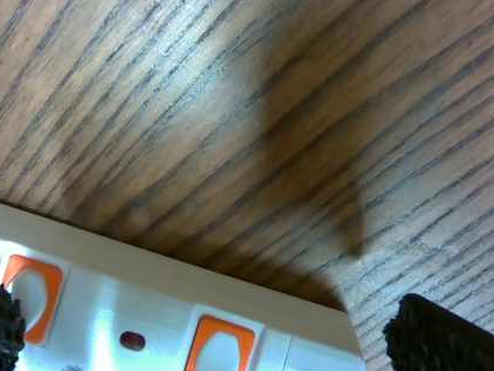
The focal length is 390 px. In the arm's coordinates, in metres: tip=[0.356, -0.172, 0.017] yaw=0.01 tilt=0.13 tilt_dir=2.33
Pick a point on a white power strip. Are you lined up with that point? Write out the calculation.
White power strip: at (142, 320)
Going straight down, the gripper lands at: (213, 293)
Offset right in the image ~ -0.018 m
Offset up in the image ~ -0.005 m
Image right, in the arm's axes = (cos(yaw), sin(yaw)) = (cos(0.01), sin(0.01)) = (1.000, 0.010)
Image up, in the arm's axes = (-sin(yaw), cos(yaw)) = (-0.010, 1.000)
Move = offset right * image right + offset up * image up = -0.018 * (1.000, 0.010) + (-0.005) * (-0.010, 1.000) = (-0.018, -0.005) m
Goal = tip + move = (0.356, -0.172) + (-0.018, -0.005) = (0.338, -0.177) m
Distance to move = sqrt((-0.018)**2 + (-0.005)**2) = 0.019 m
Lined up (within 0.02 m)? 0.019 < 0.02, so yes
